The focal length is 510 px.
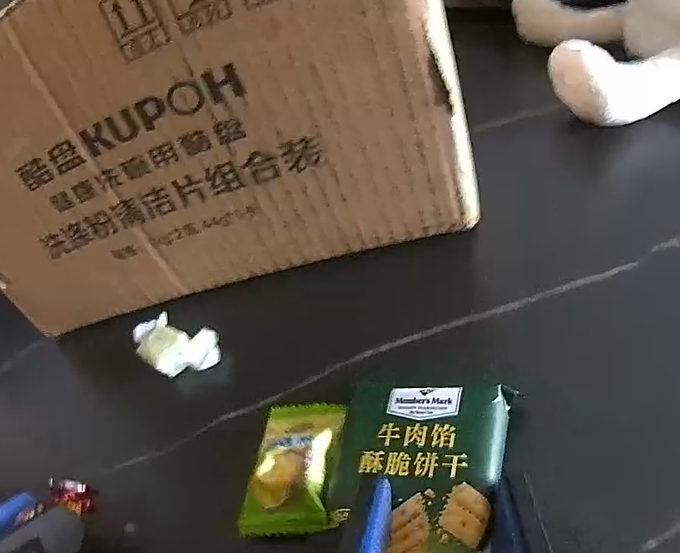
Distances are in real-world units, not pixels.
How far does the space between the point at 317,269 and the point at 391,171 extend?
5.5 centimetres

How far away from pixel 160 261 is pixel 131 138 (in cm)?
6.2

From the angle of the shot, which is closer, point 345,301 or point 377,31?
point 377,31

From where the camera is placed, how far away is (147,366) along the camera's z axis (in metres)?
0.21

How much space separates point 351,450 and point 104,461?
0.381 feet

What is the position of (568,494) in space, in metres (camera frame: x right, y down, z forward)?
(0.059, 0.057, 0.116)

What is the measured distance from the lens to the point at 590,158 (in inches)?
8.29

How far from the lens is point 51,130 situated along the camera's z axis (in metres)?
0.16

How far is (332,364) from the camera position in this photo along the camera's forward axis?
0.18 metres

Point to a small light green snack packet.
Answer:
(294,477)

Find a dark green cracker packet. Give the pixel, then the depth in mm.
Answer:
[435,485], 112 mm

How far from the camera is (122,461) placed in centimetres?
17.9

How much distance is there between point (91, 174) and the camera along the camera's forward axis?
0.18 meters

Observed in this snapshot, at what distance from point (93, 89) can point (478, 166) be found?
0.17 metres

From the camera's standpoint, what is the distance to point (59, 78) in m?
0.15

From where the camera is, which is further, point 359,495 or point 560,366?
point 560,366

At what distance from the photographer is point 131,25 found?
0.14 metres

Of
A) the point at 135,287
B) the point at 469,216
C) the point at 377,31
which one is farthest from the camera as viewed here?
the point at 135,287

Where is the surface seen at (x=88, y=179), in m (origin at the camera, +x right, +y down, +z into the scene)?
(-0.099, -0.040, 0.181)
